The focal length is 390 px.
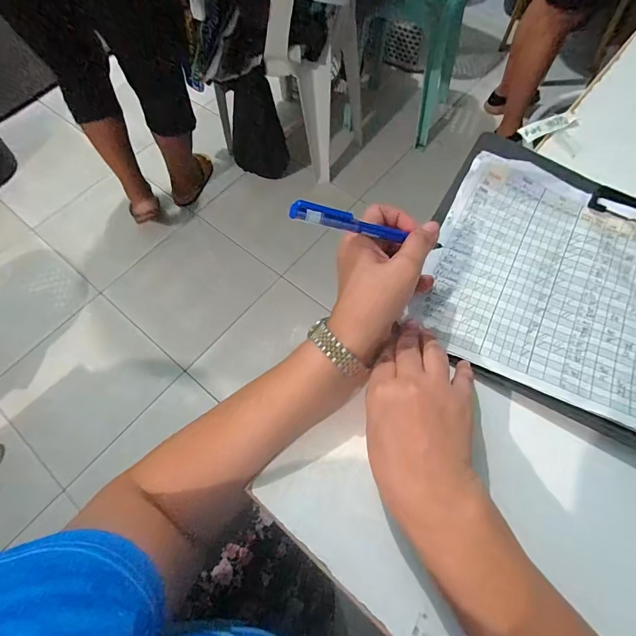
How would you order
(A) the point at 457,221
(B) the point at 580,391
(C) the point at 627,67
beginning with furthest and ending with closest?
(C) the point at 627,67
(A) the point at 457,221
(B) the point at 580,391

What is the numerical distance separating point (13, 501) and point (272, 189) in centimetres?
118.3

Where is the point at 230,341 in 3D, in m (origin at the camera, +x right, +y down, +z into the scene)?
(-0.258, 0.070, 1.134)

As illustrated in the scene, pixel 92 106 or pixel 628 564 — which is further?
pixel 92 106

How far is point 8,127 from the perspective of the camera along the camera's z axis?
1677 millimetres

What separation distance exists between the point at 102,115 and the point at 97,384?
0.78 metres

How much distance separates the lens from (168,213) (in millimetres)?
1353

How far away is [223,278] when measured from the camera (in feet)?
4.73

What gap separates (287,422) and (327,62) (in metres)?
1.11

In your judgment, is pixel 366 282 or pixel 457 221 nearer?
pixel 366 282

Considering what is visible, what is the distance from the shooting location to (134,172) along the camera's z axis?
121.6 centimetres

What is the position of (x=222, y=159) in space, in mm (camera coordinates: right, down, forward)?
(-367, -608, 1476)

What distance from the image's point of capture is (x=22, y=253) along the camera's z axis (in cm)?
131.6

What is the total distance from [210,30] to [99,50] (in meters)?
0.35

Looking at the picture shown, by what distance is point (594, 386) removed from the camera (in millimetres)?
315

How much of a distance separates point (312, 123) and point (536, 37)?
0.69 meters

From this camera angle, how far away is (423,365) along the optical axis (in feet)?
0.95

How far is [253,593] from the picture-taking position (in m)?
0.40

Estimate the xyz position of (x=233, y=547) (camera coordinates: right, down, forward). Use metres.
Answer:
(-0.090, 0.245, 0.412)

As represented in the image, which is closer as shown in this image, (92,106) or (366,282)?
(366,282)

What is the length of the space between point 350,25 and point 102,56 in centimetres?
68.4

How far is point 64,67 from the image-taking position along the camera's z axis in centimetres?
100.5

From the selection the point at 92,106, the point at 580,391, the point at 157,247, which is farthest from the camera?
the point at 157,247
